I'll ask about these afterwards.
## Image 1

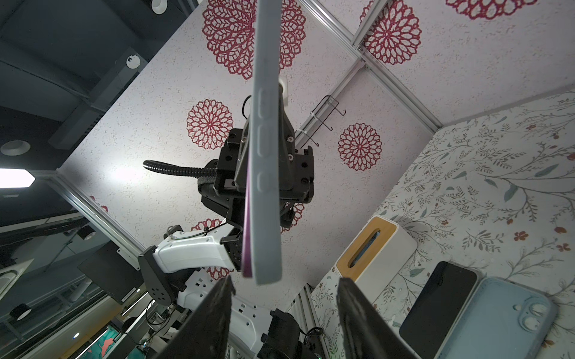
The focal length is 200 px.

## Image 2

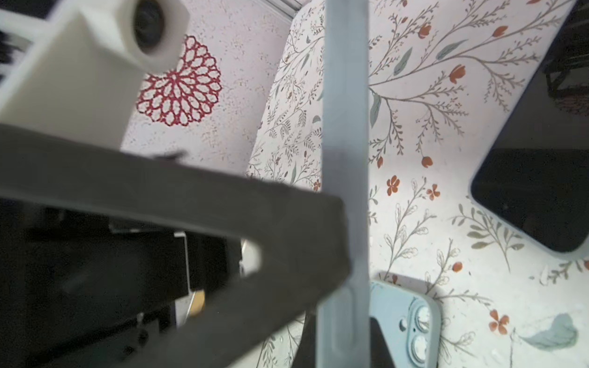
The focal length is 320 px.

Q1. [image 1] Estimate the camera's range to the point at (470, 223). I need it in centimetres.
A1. Depth: 38.5 centimeters.

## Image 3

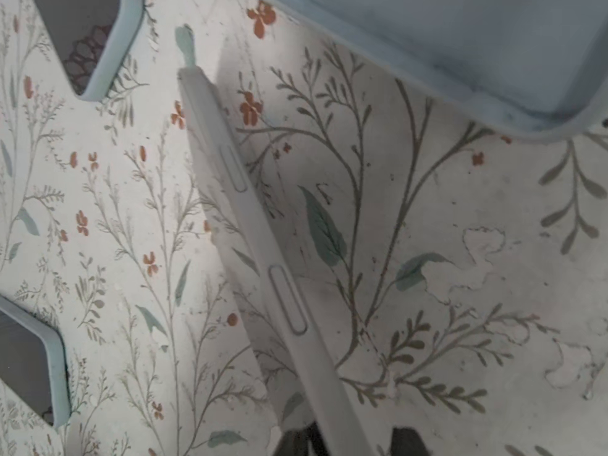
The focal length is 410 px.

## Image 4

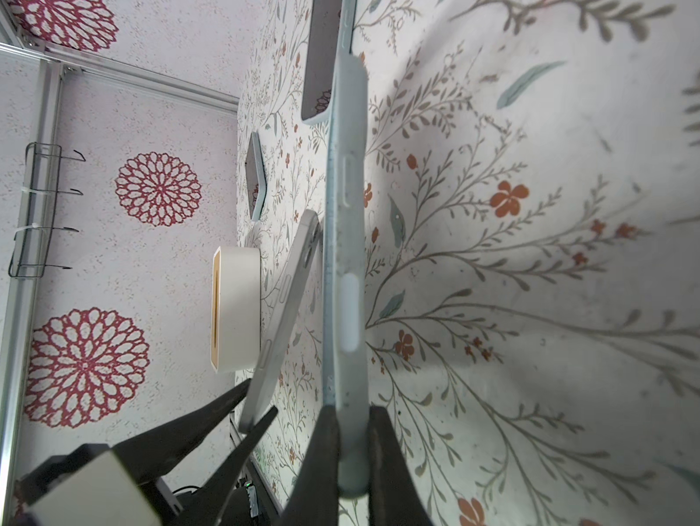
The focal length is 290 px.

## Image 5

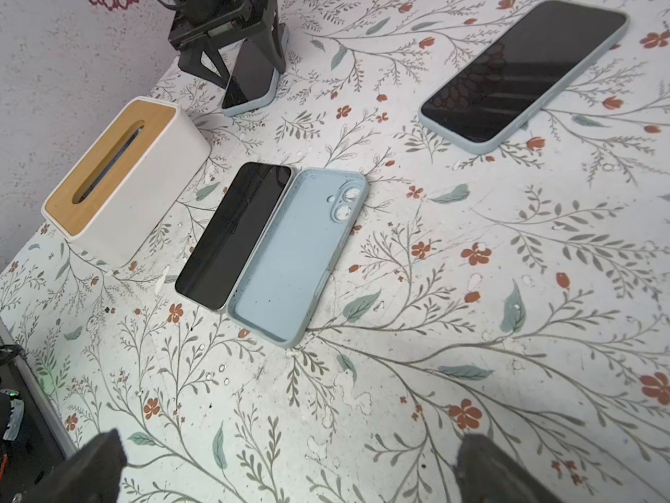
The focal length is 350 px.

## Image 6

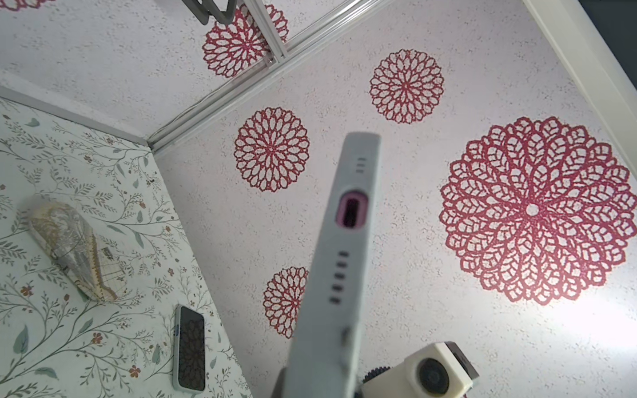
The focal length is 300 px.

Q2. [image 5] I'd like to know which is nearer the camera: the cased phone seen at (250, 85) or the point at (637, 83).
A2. It's the point at (637, 83).

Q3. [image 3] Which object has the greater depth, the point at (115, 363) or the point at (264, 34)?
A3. The point at (115, 363) is the more distant one.

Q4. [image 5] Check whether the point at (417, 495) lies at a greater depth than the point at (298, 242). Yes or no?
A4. no

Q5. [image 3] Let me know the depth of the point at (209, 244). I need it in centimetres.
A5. 20.5 centimeters, roughly.

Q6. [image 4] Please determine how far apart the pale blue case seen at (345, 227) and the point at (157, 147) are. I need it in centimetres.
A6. It's about 81.9 centimeters.

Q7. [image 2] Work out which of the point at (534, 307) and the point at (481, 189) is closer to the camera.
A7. The point at (534, 307) is nearer the lens.

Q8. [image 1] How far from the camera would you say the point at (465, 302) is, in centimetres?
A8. The point at (465, 302) sits about 30.1 centimeters away.

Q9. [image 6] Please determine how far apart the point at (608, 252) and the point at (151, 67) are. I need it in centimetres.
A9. Estimated: 101.6 centimeters.

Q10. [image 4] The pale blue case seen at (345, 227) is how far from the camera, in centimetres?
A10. Looks like 9.5 centimeters.

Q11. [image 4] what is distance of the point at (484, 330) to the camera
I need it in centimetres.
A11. Roughly 12.1 centimeters from the viewpoint.

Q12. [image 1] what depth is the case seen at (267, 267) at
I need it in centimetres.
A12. Estimated at 6.7 centimeters.

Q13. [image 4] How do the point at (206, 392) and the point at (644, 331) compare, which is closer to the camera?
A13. Pretty sure it's the point at (644, 331).

